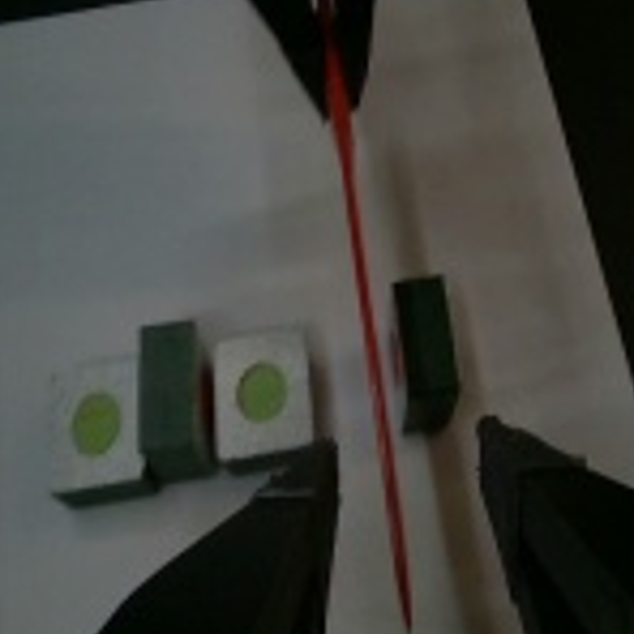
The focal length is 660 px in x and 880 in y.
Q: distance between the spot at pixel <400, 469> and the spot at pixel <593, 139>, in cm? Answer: 14.9 cm
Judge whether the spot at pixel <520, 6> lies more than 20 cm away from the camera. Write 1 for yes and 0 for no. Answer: 1
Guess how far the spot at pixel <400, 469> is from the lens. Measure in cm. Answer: 26.4 cm
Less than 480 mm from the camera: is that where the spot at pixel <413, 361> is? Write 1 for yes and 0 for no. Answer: 1
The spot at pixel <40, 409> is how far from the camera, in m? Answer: 0.282 m
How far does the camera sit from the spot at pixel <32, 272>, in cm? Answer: 30.0 cm
